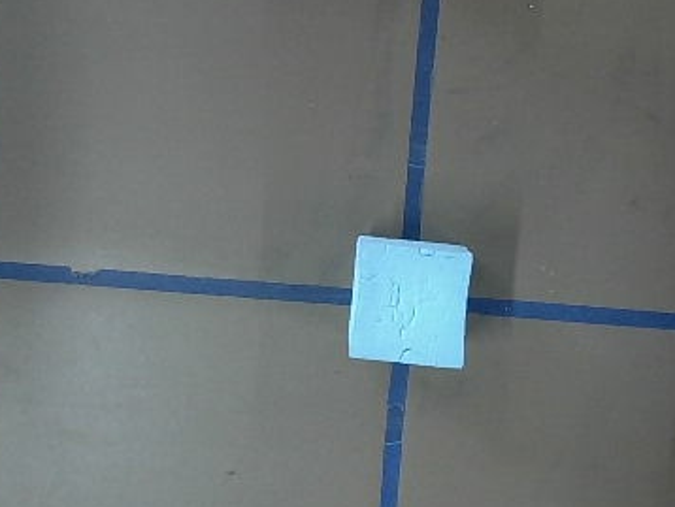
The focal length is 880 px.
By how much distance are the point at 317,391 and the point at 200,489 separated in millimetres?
90

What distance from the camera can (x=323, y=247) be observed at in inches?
19.63

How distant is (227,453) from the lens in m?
0.51

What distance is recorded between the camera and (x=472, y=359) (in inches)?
19.70

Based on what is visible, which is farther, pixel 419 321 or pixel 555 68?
pixel 555 68

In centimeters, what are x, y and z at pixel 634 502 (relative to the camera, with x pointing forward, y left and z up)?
(50.3, -17.5, -14.7)

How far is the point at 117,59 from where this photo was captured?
49.5 cm

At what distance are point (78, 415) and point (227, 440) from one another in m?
0.09

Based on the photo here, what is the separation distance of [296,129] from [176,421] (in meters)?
0.18

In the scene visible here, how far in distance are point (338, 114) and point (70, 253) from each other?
0.17 meters

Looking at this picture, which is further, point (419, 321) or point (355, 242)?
point (355, 242)

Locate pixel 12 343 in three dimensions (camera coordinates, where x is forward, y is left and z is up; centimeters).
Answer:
(51.2, 18.5, -5.2)

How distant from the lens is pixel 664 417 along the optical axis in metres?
0.50

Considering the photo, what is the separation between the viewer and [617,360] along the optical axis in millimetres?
496

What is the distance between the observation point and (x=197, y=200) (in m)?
0.50

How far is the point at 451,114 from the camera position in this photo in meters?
0.49

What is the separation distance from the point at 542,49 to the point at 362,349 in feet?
0.64

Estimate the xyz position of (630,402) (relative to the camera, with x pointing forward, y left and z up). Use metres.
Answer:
(0.498, -0.171, -0.087)

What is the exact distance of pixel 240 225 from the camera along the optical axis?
500 millimetres

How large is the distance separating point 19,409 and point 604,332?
1.114 feet

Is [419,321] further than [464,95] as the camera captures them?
No
